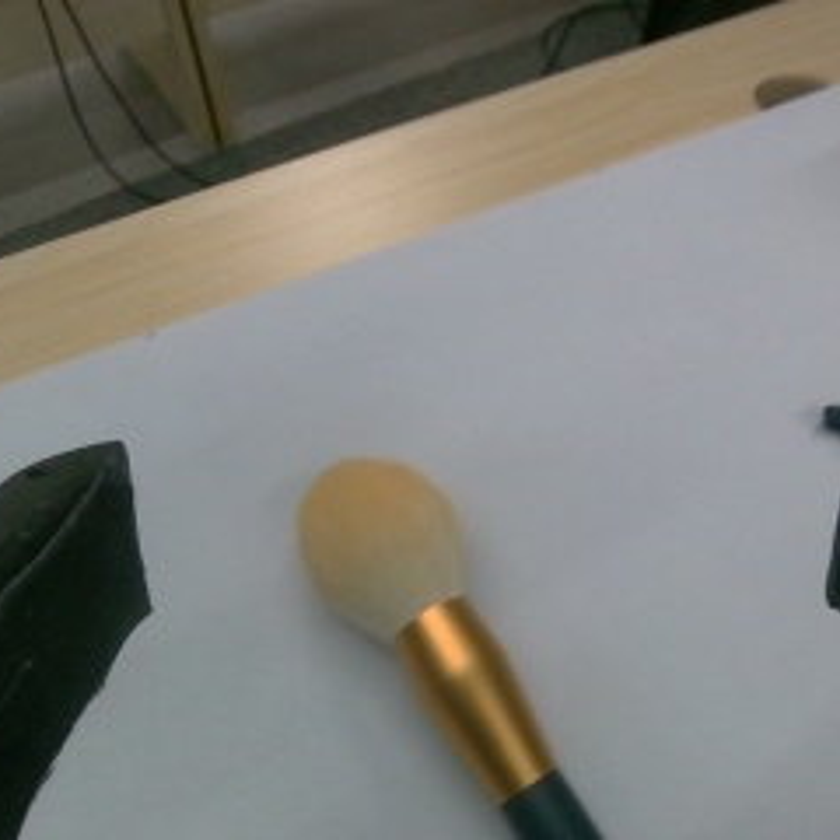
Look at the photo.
Does the gold ferrule fit in 1 cm of space side to side? (yes/no) No.
Longest side of the gold ferrule — how long? Answer in centimeters. Number only. 4.6
Tell me how far into the scene the gold ferrule sits, measured from the camera. Answer in centimeters. Number only. 18.2
Let me know the depth of the makeup brush. Answer in centimeters. Number only. 19.4
